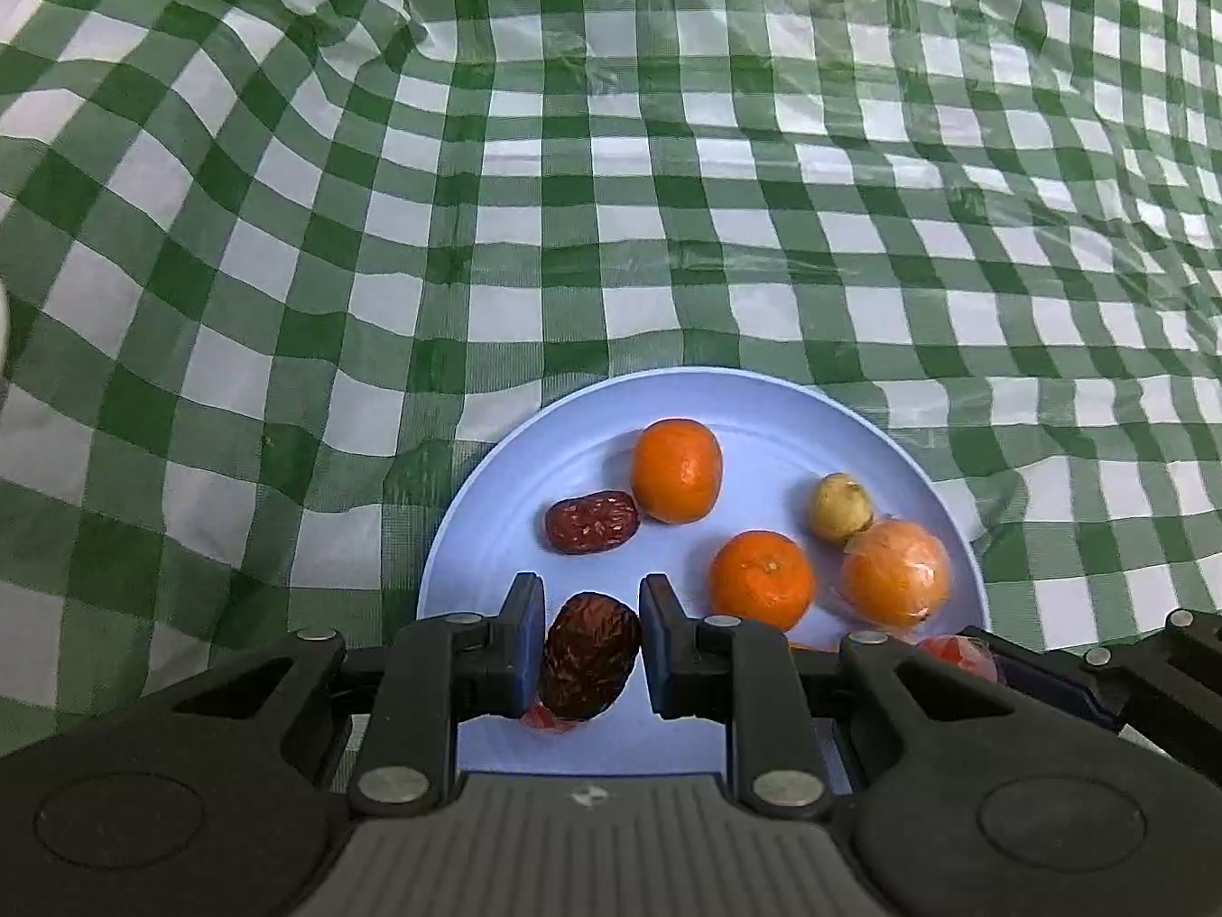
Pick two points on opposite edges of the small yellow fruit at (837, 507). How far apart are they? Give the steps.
Physical span ≈ 2.5 cm
Edge pixels: (809, 529), (864, 488)
Apparent span = sqrt((864 - 809)^2 + (529 - 488)^2) = 69 px
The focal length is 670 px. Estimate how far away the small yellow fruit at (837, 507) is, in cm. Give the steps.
Distance = focal length * physical span / apparent span = 670 * 2.5 / 69 = 24.3 cm
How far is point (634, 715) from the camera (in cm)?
20.7
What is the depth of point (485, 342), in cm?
28.8
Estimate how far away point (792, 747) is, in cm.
6.6
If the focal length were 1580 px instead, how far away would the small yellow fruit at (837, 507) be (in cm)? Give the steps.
Distance = focal length * physical span / apparent span = 1580 * 2.5 / 69 = 57.2 cm
